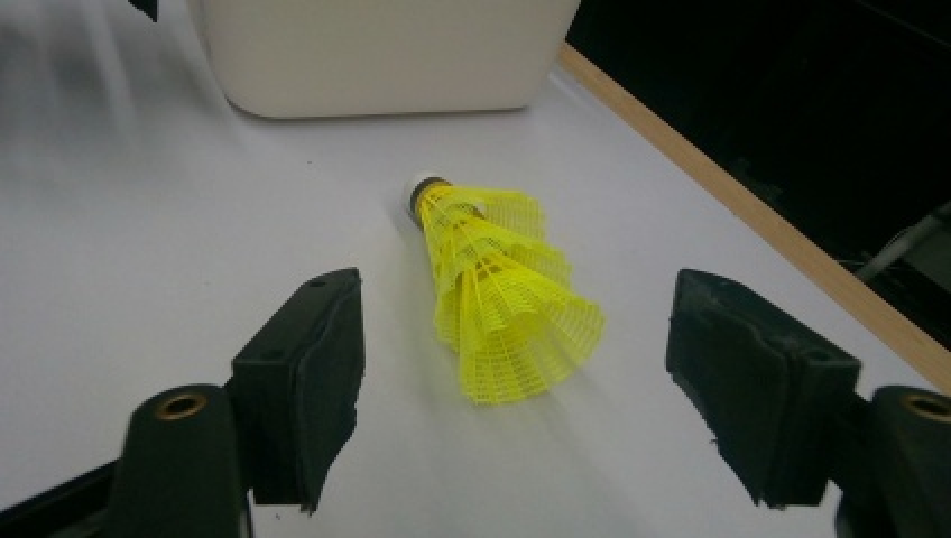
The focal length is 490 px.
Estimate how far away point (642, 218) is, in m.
0.347
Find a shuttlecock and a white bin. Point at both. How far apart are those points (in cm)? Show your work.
Shuttlecock: pixel (532, 353), depth ≈ 22.8 cm
White bin: pixel (308, 57), depth ≈ 28.0 cm
Gap across the image ≈ 20.3 cm
Depth gap = 28.0 - 22.8 = 5.2 cm
Total distance = sqrt(gap across the image^2 + depth gap^2) = sqrt(20.3^2 + 5.2^2) = 21.0 cm
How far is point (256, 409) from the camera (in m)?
0.066
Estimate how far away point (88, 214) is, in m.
0.223
